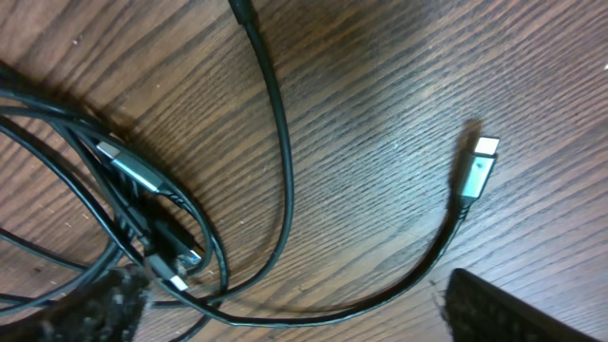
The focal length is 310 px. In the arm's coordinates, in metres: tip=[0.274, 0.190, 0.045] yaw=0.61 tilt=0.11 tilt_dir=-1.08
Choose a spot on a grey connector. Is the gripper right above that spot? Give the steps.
Grey connector: at (142, 175)
Spot straight below the gripper: (303, 186)
Error right in the picture ≈ -0.067 m
Error up in the picture ≈ 0.010 m
Picture right, in the arm's axes = (cos(yaw), sin(yaw)) = (cos(0.61), sin(0.61)) = (0.820, 0.573)
Picture up, in the arm's axes = (-sin(yaw), cos(yaw)) = (-0.573, 0.820)
Move = error right · picture right + error up · picture up = -0.067 · (0.820, 0.573) + 0.010 · (-0.573, 0.820) = (-0.061, -0.030) m
Goal = tip + move = (0.274, 0.190) + (-0.061, -0.030) = (0.213, 0.160) m
Distance to move = √((-0.061)² + (-0.030)²) = 0.068 m
Lined up (within 0.02 m)? 0.068 ≥ 0.02, so no
